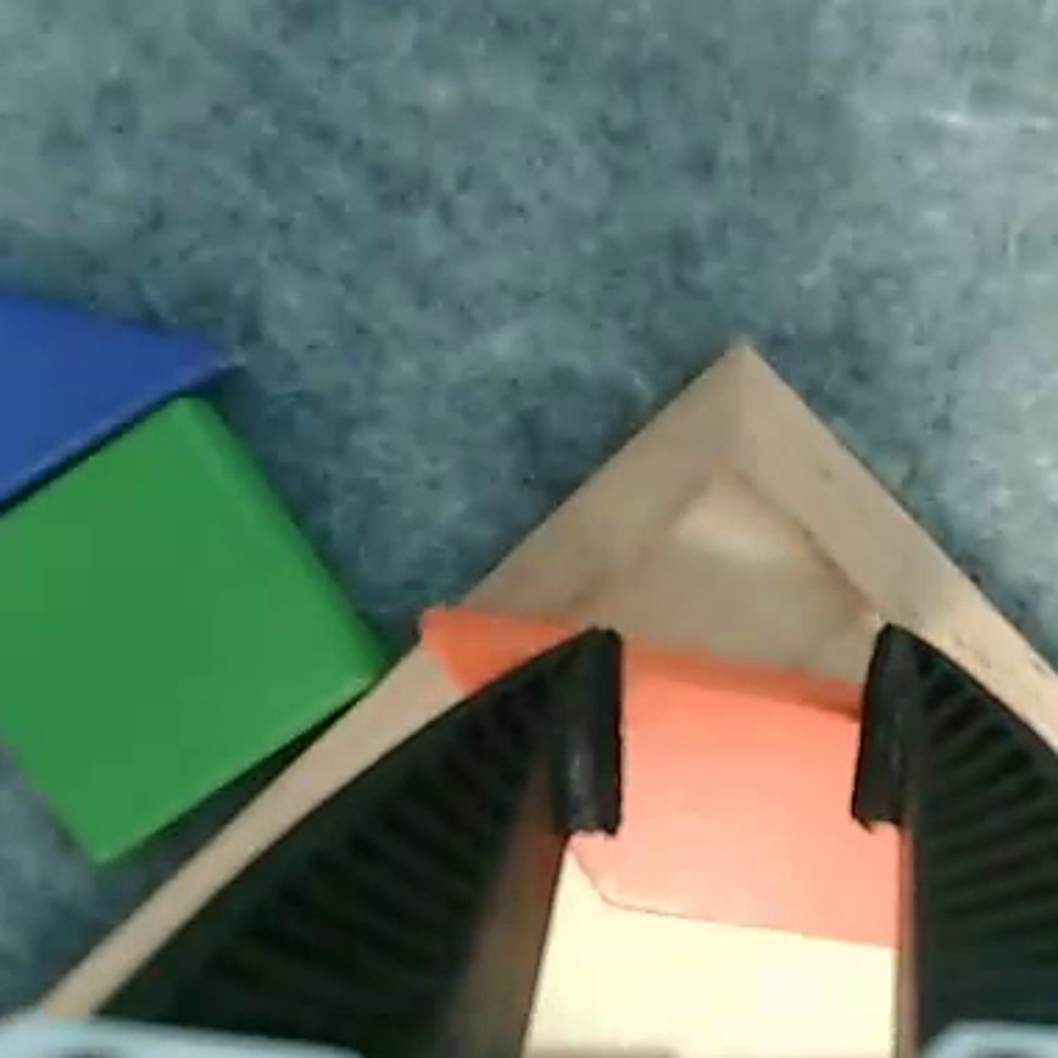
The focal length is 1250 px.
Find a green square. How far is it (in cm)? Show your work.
Pixel: (146, 622)
Edges: (50, 485), (241, 769)
Apparent span = √((241 − 50)² + (769 − 485)²) = 342 px
Real span ≈ 3.5 cm
Depth = focal length × real span ÷ apparent span = 1250 × 3.5 ÷ 342 = 12.8 cm
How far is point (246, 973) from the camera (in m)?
0.080
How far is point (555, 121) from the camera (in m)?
0.135
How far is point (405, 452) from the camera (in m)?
0.136
